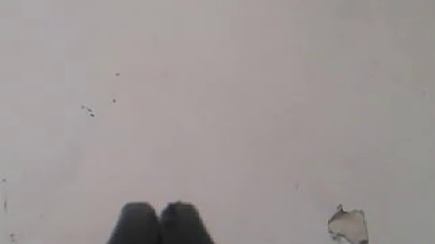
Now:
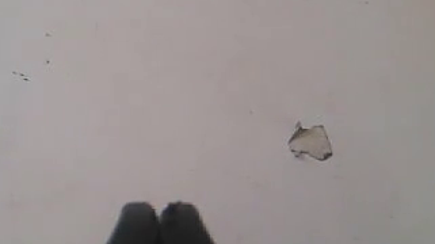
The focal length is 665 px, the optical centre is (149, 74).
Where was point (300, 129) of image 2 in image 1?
[340, 211]
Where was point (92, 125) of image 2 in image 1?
[146, 171]
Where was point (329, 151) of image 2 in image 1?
[366, 238]
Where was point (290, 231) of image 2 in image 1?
out of view
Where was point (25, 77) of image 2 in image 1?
[91, 113]
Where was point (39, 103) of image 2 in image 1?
[101, 141]
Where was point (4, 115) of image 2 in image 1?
[68, 148]
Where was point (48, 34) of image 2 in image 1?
[117, 73]
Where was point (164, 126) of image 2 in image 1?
[213, 185]
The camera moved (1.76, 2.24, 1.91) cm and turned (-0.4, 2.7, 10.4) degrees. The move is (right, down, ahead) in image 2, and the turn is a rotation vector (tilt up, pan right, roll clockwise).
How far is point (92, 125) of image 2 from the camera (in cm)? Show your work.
Same point in image 1: (146, 171)
Lens distortion: small
With the camera's turn undone = (146, 171) rotated by (0.4, -2.7, -10.4) degrees = (132, 168)
Shift in y = 168 − 125 = 43 px
Pixels from centre = 168 − 74 = 94 px
Depth = (focal length × move down − pixels from centre × move ahead) ÷ shift = (665 × 2.24 − 94 × 1.91) ÷ 43 = (1489.6 − 179.54) ÷ 43 = 1310.06 ÷ 43 = 30.5 cm
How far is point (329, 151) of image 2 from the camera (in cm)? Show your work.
Same point in image 1: (366, 238)
Lens distortion: small
With the camera's turn undone = (366, 238) rotated by (0.4, -2.7, -10.4) degrees = (357, 192)
Shift in y = 192 − 151 = 41 px
Pixels from centre = 192 − 74 = 118 px
Depth = (focal length × move down − pixels from centre × move ahead) ÷ shift = (665 × 2.24 − 118 × 1.91) ÷ 41 = (1489.6 − 225.38) ÷ 41 = 1264.22 ÷ 41 = 30.8 cm
